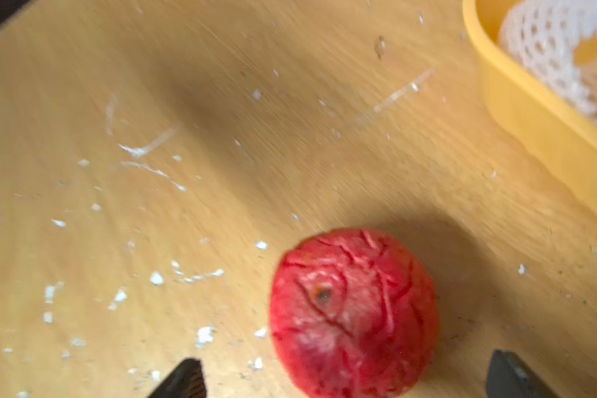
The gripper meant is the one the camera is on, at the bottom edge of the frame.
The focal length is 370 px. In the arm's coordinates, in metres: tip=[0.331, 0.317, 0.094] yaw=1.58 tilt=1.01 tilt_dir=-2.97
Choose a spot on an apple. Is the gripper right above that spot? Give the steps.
Apple: pixel (352, 325)
Spot straight below the gripper: (365, 379)
Error right in the image ≈ -0.003 m
Error up in the image ≈ 0.015 m
Image right, in the arm's axes = (cos(yaw), sin(yaw)) = (cos(1.58), sin(1.58)) = (-0.009, 1.000)
Image up, in the arm's axes = (-sin(yaw), cos(yaw)) = (-1.000, -0.009)
Move = error right · image right + error up · image up = -0.003 · (-0.009, 1.000) + 0.015 · (-1.000, -0.009) = (-0.015, -0.003) m
New position = tip + move = (0.331, 0.317) + (-0.015, -0.003) = (0.316, 0.314) m
Length of the move = √((-0.015)² + (-0.003)²) = 0.015 m
Lined up (within 0.02 m)? 0.015 < 0.02, so yes
